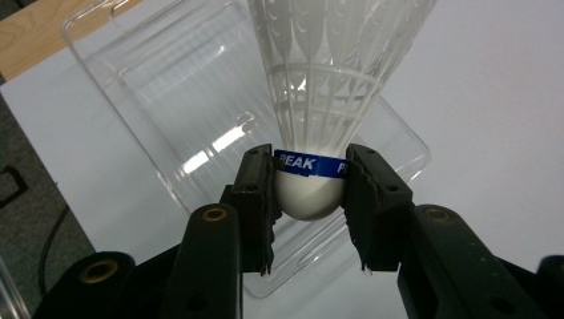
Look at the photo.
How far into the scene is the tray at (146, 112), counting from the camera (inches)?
11.2
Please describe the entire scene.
Two dark gripper jaws are closed around the rounded base of a shuttlecock, whose skirt extends towards the top of the view. Beneath it, a transparent plastic container rests on a white surface. A wooden surface and a dark floor area are partly visible at the left.
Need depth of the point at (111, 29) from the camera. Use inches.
12.0
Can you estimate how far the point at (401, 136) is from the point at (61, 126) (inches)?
13.1
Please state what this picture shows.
A black robotic gripper holds a white shuttlecock by its base above a clear plastic container.
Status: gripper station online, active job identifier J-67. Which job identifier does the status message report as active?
The active job identifier is J-67.
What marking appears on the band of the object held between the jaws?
White lettering on blue
